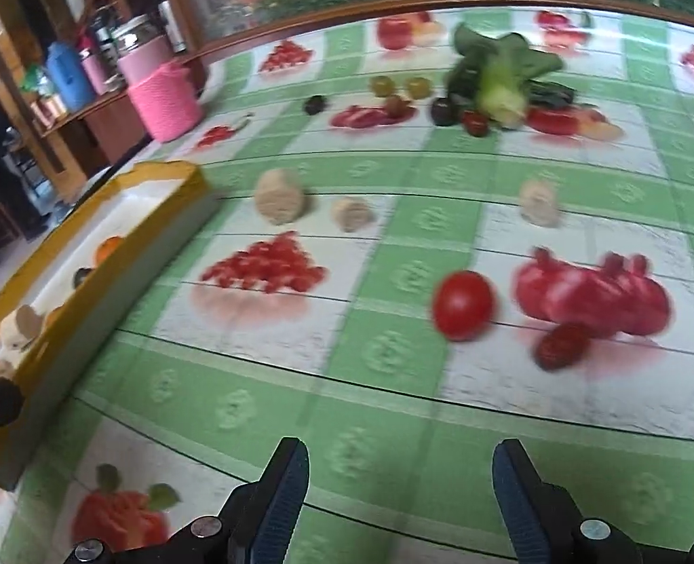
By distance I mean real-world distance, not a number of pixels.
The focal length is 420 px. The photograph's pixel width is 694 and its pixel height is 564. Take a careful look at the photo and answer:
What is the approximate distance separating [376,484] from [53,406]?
0.233 metres

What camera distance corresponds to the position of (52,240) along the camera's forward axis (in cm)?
36.3

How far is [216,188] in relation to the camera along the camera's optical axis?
366mm

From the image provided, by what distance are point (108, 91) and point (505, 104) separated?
5.498ft

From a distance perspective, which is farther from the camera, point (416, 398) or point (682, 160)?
point (682, 160)

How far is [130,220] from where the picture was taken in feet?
1.259

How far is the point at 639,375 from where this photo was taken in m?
0.150

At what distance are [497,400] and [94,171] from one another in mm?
2360

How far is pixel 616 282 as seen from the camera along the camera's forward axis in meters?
0.187

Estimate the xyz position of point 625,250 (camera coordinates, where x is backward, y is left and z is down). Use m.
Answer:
(-0.200, -0.157, -0.023)

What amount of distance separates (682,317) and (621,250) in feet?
0.179

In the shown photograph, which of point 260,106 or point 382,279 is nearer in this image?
point 382,279

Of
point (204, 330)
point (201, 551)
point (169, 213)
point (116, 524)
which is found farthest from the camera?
point (169, 213)

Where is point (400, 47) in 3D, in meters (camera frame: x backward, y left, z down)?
(-0.480, -0.060, -0.309)

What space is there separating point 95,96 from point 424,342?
1.891 metres

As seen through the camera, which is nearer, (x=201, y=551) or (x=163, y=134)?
(x=201, y=551)

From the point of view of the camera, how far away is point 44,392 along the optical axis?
0.221 metres

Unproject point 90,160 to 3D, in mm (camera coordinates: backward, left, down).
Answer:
(-1876, 1384, -691)

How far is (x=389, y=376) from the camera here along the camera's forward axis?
0.617ft

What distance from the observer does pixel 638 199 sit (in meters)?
0.225

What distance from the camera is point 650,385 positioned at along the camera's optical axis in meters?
0.145

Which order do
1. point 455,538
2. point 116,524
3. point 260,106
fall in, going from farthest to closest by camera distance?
point 260,106 > point 116,524 > point 455,538

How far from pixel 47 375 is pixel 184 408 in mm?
116
